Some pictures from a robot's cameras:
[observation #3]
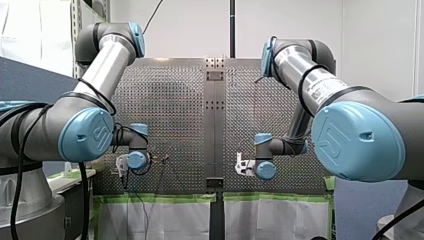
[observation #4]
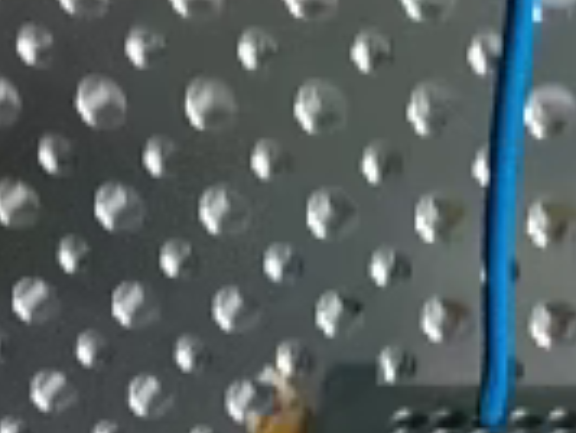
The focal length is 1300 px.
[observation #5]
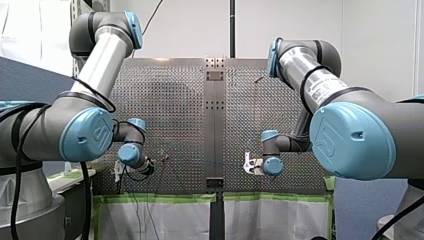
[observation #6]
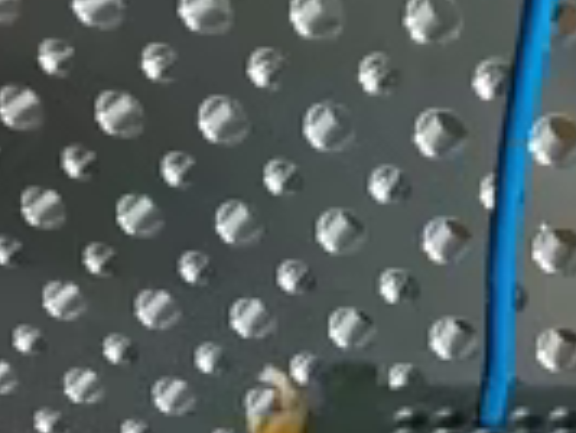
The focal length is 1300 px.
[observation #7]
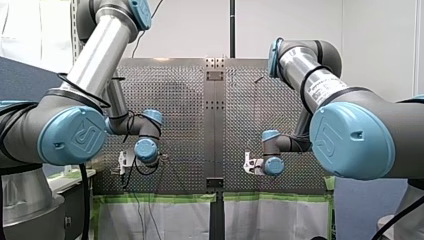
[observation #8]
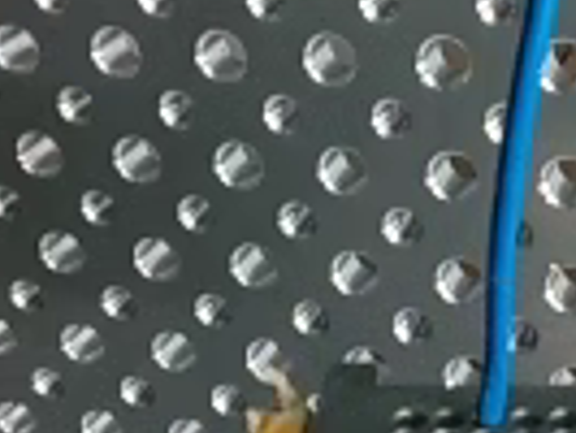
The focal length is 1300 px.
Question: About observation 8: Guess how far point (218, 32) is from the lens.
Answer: about 9.0 inches

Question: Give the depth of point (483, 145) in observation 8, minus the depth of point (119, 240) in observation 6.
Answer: -1.5 inches

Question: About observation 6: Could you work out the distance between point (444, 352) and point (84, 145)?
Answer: about 3.0 inches

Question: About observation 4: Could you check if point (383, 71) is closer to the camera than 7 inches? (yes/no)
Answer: no

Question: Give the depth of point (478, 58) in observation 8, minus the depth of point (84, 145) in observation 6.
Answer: -1.5 inches

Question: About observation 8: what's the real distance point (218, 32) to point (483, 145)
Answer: about 1.9 inches

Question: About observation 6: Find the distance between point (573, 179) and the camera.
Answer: about 8.4 inches

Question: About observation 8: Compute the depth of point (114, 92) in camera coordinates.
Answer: about 9.5 inches

